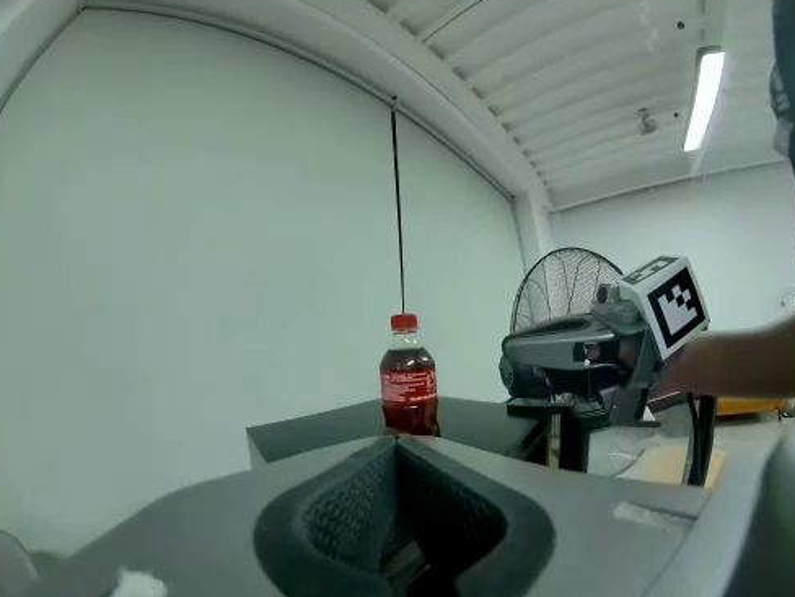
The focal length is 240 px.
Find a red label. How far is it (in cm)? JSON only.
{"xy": [409, 382], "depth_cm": 23.7}
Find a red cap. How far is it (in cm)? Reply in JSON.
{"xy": [403, 325], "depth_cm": 26.1}
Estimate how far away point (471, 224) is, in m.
1.688
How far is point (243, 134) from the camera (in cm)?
66.2
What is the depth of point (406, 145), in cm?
127.9
